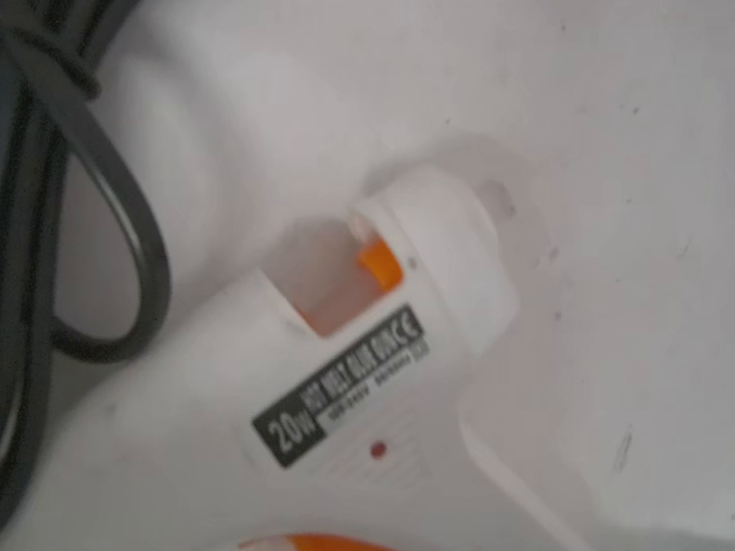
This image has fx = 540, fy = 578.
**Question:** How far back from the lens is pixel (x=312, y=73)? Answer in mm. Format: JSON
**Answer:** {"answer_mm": 96}

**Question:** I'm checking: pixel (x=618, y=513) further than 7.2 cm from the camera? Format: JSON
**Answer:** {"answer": true}

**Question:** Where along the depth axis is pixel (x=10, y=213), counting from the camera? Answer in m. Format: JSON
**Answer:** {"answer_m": 0.069}

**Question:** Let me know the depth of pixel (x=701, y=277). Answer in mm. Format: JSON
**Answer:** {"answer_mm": 134}

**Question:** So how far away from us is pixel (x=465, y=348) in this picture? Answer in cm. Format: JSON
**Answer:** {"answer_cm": 8.6}

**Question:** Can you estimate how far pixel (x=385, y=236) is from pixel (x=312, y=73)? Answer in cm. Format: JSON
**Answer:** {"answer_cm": 3.2}

